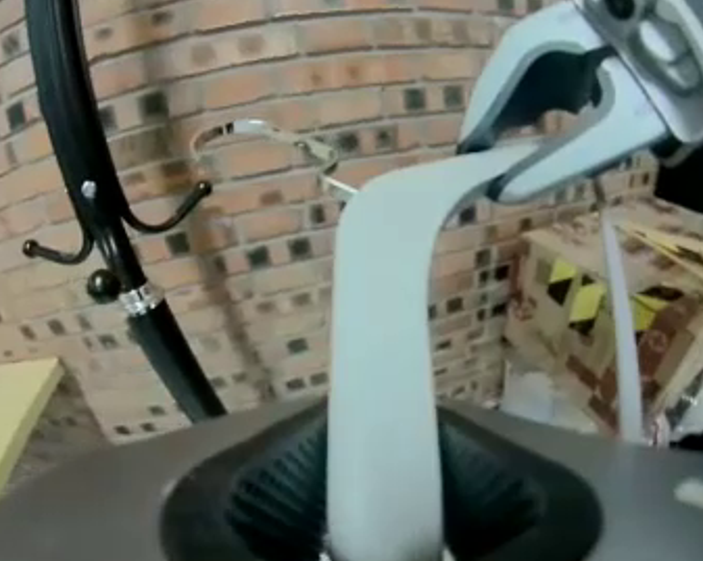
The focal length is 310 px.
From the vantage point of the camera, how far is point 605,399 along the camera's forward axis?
48.1cm

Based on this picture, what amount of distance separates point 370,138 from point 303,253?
24.6 cm

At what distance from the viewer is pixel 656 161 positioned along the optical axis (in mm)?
688

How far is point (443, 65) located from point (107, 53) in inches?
22.00

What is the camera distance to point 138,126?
0.42 meters

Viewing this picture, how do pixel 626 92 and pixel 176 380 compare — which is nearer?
pixel 626 92

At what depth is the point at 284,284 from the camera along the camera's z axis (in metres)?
0.62

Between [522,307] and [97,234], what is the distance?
2.536ft

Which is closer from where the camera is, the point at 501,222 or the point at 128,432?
the point at 501,222

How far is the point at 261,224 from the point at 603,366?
0.68 metres

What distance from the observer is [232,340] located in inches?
26.13

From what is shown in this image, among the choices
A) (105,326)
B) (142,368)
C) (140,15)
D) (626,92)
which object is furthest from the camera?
(142,368)

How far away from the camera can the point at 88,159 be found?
214 mm

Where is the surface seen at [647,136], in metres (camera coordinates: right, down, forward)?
(0.147, -0.069, 0.109)

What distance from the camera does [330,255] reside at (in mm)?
610

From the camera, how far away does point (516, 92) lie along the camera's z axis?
0.489 ft

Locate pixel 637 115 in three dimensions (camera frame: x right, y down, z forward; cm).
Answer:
(14.3, -8.0, 11.0)

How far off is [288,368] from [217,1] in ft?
2.41

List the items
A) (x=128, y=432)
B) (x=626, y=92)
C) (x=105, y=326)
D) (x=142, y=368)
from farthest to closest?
(x=128, y=432)
(x=142, y=368)
(x=105, y=326)
(x=626, y=92)

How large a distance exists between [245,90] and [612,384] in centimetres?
81.5

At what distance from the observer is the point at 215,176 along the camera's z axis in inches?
19.27

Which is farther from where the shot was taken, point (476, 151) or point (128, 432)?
point (128, 432)

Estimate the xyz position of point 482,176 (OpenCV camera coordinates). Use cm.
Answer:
(6.8, -5.3, 14.9)
